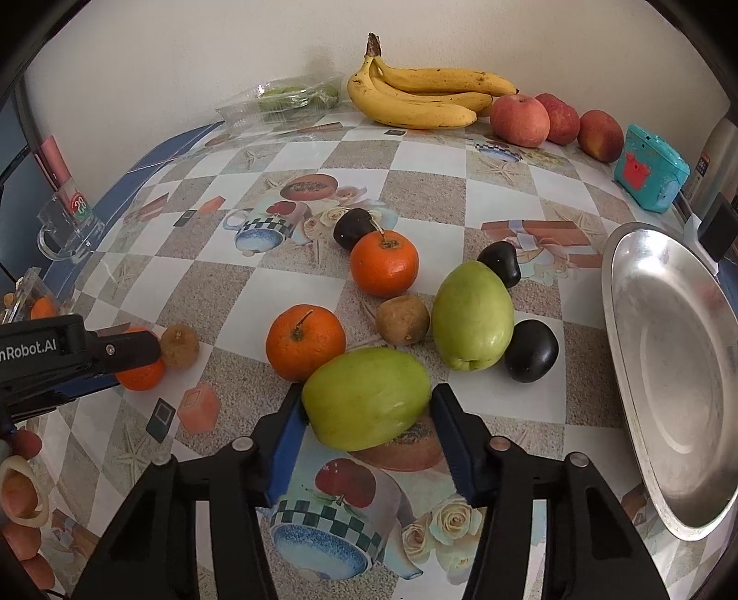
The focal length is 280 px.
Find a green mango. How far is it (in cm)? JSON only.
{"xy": [367, 398], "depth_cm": 9.5}
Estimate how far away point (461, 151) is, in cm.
23.5
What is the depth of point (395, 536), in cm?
9.3
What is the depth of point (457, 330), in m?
0.111
